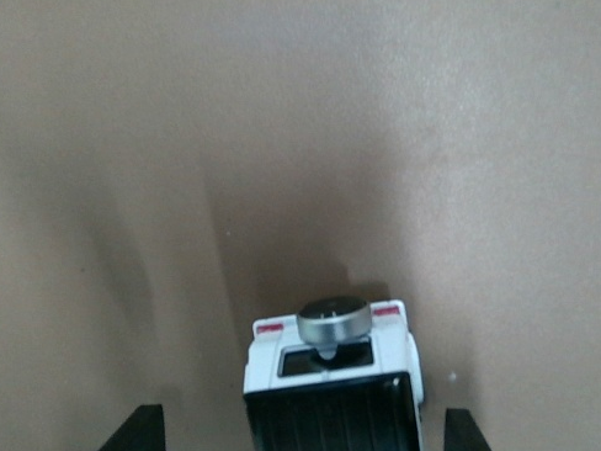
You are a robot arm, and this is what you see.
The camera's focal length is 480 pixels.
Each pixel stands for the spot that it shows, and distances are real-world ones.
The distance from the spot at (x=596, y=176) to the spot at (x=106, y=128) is 16.2cm.
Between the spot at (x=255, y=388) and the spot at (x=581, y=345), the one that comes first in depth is the spot at (x=255, y=388).
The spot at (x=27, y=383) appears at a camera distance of 17.7cm.
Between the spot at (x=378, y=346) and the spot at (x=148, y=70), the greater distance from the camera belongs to the spot at (x=148, y=70).
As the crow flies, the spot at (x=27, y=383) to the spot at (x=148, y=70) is 11.9cm.
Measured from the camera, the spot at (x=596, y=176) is 15.0cm away.
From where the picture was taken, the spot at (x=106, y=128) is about 16.2cm away.
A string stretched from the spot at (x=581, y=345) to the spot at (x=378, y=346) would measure 8.4cm.
